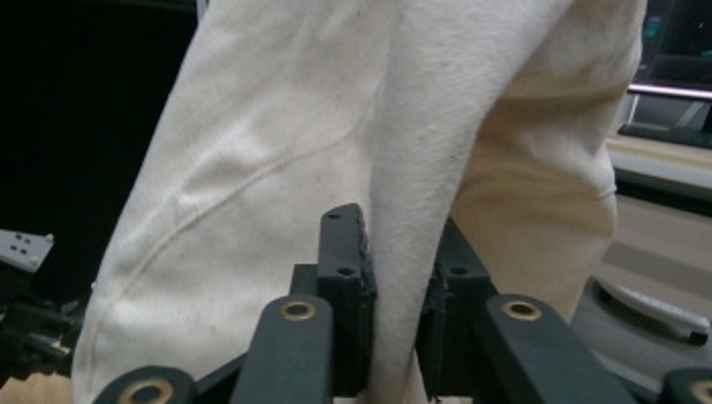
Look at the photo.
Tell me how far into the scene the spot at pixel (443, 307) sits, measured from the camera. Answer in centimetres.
7.8 centimetres

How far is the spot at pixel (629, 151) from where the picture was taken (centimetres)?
129.5 centimetres

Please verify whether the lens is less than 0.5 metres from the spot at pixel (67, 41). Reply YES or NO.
NO

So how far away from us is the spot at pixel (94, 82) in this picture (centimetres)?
111.1 centimetres

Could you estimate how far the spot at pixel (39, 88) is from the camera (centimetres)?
102.8 centimetres

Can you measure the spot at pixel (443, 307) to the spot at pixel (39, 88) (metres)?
1.257 metres

